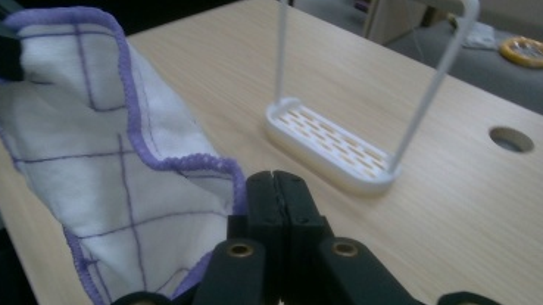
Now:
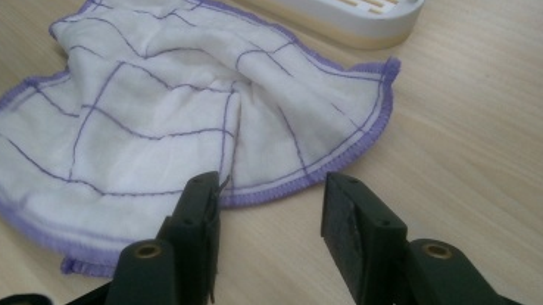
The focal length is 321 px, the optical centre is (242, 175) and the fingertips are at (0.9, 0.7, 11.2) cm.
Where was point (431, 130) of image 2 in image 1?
[399, 262]
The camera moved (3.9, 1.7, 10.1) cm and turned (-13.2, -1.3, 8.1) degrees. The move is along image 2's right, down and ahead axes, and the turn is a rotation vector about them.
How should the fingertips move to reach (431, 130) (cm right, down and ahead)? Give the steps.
Same point in image 1: (399, 262)
Lens distortion: small
With the camera's turn undone = (399, 262) rotated by (13.2, 1.3, -8.1) degrees = (409, 164)
Shift in y = 164 - 130 = 34 px
Pixels from centre = 164 - 175 = -11 px
Depth = (focal length * move down - pixels from centre * move ahead) / shift = (321 * 1.7 - (-11) * 10.1) / 34 = (545.7 - (-111.1)) / 34 = 656.8 / 34 = 19.3 cm
Right of the camera = (x - centre x) * depth / focal length = (431 - 242) * 19.3 / 321 = 11.4 cm
Down from the camera = (y - centre y) * depth / focal length = (130 - 175) * 19.3 / 321 = -2.7 cm
From the fingertips = (right, down, depth) - fingertips = (11.4, -2.7, 19.3) - (0.9, 0.7, 11.2) = (10.5, -3.4, 8.1) cm
Would closing now pinch that exact spot? no
